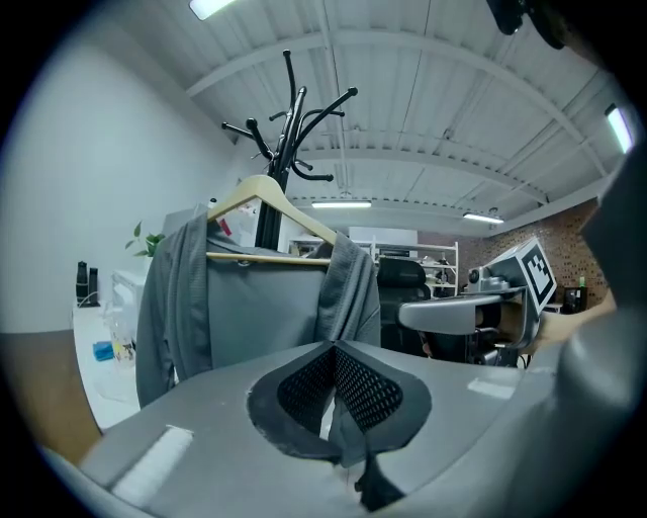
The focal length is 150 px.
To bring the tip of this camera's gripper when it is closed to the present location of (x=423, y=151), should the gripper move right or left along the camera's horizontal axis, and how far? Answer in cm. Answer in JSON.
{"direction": "right", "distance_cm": 134.3}

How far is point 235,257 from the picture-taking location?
0.237 metres

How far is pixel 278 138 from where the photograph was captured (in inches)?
67.87

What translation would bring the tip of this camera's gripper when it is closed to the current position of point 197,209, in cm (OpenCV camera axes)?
(-88.3, -40.2, 71.8)

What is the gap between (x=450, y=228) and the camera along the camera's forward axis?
10.852 ft

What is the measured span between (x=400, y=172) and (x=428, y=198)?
1149mm

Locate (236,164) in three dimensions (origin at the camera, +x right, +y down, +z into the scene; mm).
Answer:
(-1099, -1178, 1515)

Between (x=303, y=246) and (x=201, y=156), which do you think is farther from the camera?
(x=303, y=246)

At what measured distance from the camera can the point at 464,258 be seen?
4.000 m

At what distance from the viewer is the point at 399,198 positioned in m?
3.071

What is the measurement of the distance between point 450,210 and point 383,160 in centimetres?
246.3

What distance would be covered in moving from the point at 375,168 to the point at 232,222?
2.290 metres

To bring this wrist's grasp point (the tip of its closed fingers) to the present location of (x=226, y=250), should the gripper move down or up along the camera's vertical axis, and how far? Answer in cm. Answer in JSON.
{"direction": "up", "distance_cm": 7.3}

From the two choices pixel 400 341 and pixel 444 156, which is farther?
pixel 444 156

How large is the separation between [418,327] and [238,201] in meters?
0.332

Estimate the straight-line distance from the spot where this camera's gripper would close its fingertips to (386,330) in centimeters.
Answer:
80.5

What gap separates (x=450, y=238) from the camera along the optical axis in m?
3.602

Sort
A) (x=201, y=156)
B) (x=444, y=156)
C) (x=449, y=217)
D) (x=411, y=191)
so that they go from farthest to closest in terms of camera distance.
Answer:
(x=449, y=217), (x=411, y=191), (x=444, y=156), (x=201, y=156)

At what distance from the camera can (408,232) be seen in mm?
3727

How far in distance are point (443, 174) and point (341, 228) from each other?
2564 mm

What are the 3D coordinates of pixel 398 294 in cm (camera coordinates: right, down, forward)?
(43.2, 20.3, 85.2)

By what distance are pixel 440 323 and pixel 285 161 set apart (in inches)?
15.83

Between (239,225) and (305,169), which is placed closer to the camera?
(239,225)

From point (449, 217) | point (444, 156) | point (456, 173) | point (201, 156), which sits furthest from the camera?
point (449, 217)

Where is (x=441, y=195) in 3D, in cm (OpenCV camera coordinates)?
(239.6, -136.8, 260.7)

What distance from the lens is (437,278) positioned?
9.353 ft

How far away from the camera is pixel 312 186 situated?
299.6cm
